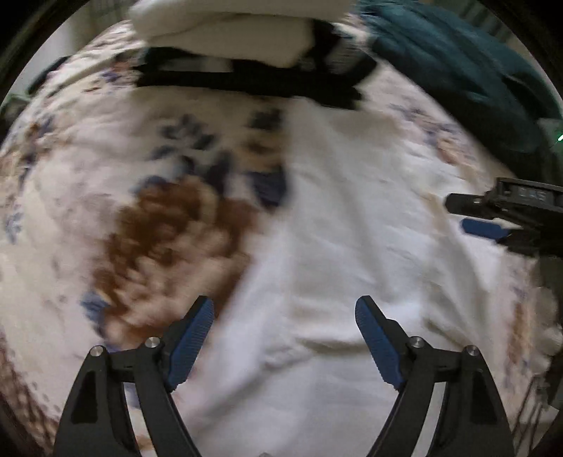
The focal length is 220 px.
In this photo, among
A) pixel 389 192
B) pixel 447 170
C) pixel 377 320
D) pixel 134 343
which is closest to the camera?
pixel 377 320

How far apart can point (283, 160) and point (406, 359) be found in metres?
0.18

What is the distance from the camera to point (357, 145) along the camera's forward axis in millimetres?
212

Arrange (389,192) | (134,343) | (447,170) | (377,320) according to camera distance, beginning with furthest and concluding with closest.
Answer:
(447,170) > (389,192) > (134,343) > (377,320)

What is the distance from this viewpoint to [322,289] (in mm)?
152

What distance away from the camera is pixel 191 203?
0.524 ft

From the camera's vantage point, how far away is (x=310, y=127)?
20.6cm

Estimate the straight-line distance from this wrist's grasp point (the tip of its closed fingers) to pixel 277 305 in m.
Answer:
0.02

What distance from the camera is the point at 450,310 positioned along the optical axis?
166mm

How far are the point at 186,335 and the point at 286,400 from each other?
0.09 m

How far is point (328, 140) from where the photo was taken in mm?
205

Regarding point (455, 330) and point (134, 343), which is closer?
point (134, 343)

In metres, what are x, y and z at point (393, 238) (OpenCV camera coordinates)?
(0.100, 0.000, 0.177)

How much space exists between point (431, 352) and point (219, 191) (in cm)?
17.4

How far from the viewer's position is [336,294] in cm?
15.3

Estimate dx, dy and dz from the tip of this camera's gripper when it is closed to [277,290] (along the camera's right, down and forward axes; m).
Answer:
(-0.004, 0.002, 0.019)

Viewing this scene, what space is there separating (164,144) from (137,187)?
0.168ft

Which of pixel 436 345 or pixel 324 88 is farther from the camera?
pixel 324 88

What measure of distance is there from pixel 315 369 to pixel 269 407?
0.04 metres

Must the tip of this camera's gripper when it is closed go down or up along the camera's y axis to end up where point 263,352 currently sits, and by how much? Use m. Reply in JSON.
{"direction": "down", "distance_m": 0.044}

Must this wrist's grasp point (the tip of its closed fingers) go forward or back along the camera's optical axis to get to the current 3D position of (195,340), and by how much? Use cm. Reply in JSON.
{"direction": "back", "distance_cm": 4.6}

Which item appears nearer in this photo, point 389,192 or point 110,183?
point 110,183

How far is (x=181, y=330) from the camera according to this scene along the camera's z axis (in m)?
0.08

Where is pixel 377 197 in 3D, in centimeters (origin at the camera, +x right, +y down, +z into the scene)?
(9.3, -4.1, 19.4)

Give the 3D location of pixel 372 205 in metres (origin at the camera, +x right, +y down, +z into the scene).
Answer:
(0.084, -0.031, 0.188)

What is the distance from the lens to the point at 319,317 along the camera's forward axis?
14.6cm

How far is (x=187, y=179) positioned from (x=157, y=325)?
4.69 inches
